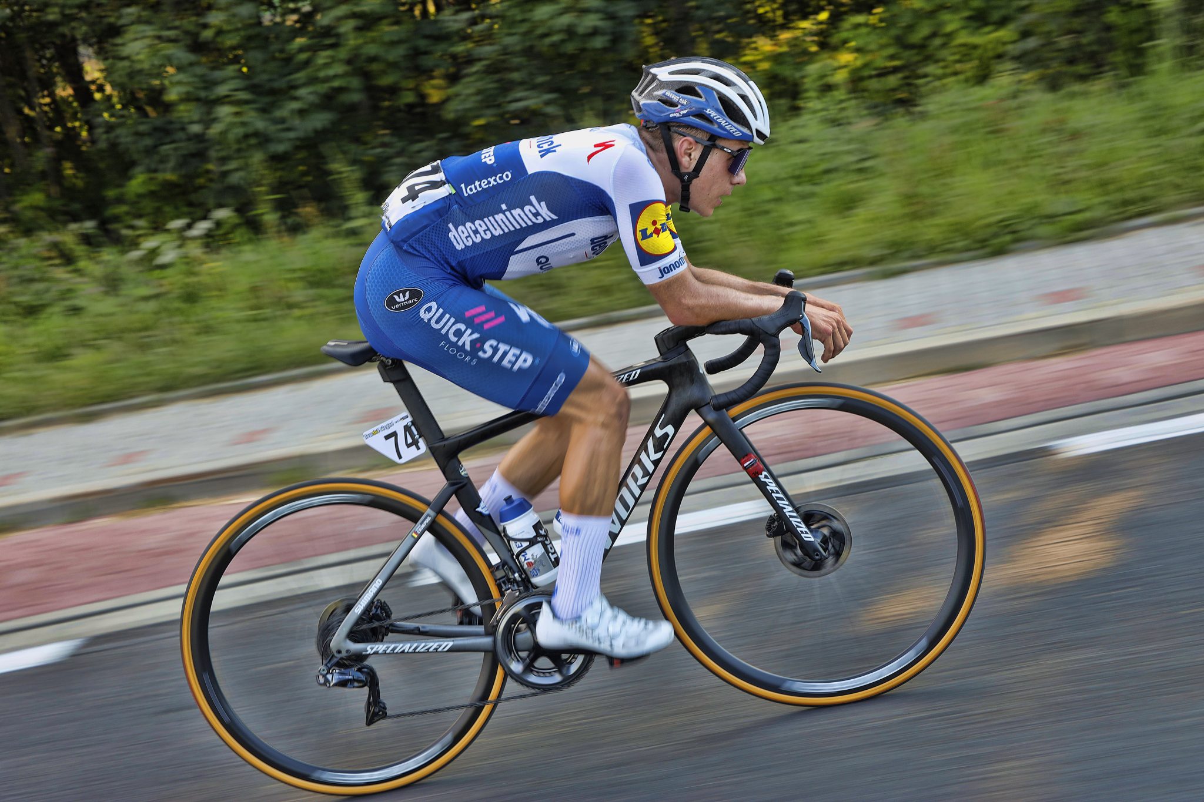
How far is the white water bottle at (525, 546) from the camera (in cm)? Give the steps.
Edge pixels: (506, 499), (552, 582)
Physical size ≈ 27.4 cm
Apparent size = sqrt((552 - 506)^2 + (582 - 499)^2) = 95 px
Focal length ≈ 1110 px
Distance from the camera = focal length * physical size / apparent size = 1110 * 27.4 / 95 = 320.1 cm
